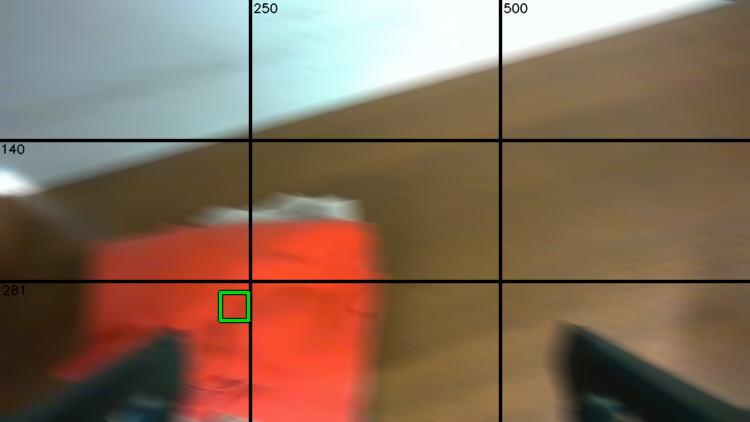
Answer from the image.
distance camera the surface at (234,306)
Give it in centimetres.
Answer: 32.5 centimeters
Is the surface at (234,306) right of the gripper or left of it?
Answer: left
